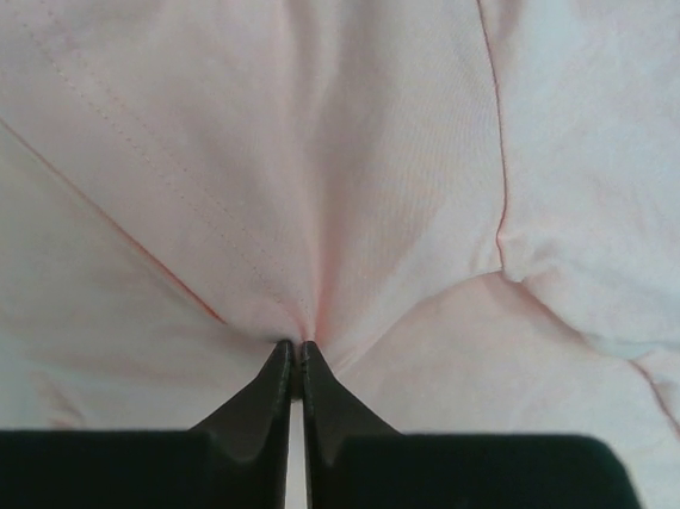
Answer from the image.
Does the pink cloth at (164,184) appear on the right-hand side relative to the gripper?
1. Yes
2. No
2
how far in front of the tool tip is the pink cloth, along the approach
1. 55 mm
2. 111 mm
1
